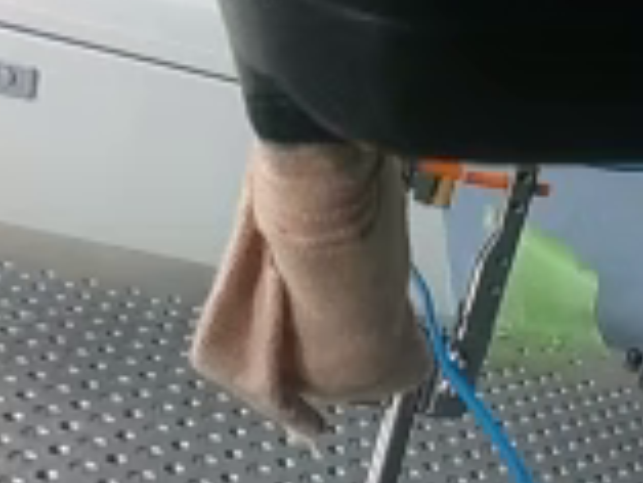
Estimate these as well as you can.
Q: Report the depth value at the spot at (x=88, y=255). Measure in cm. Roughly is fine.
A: 65 centimeters
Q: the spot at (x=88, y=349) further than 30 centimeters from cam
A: yes
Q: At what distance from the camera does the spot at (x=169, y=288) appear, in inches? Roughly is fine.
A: 25 inches
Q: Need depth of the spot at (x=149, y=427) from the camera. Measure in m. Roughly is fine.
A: 0.49 meters
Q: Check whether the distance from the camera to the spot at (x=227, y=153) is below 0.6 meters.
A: no
